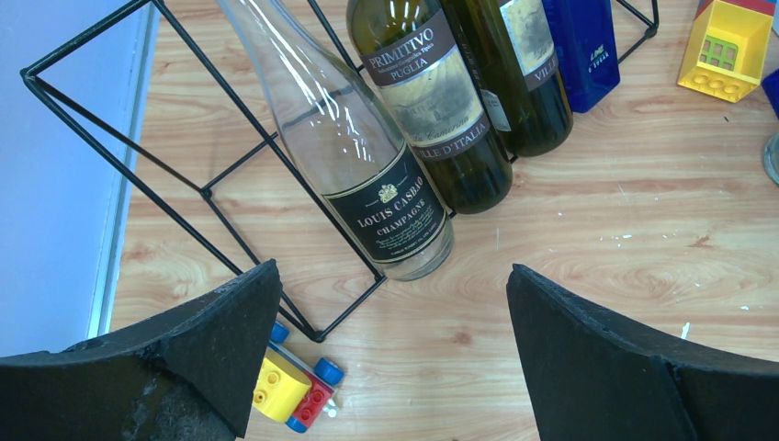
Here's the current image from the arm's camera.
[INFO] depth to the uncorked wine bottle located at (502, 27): 0.307 m
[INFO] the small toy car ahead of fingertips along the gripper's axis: 0.009 m
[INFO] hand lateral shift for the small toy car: Left 0.073 m
